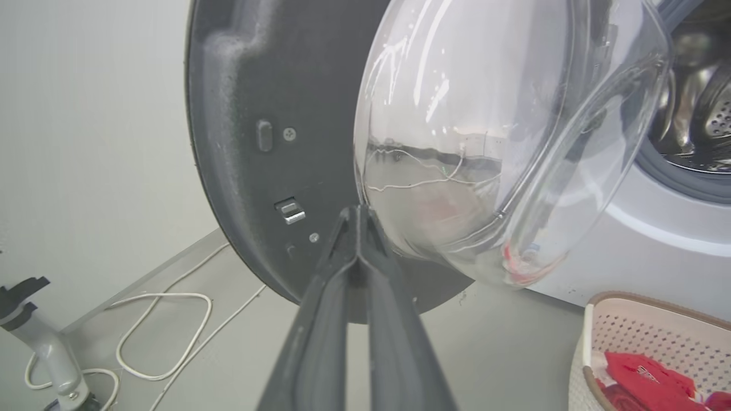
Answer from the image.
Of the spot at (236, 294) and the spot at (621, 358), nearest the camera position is the spot at (621, 358).
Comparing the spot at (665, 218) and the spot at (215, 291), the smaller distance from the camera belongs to the spot at (665, 218).
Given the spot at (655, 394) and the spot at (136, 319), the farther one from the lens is the spot at (136, 319).
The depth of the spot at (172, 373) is 61.1 centimetres.
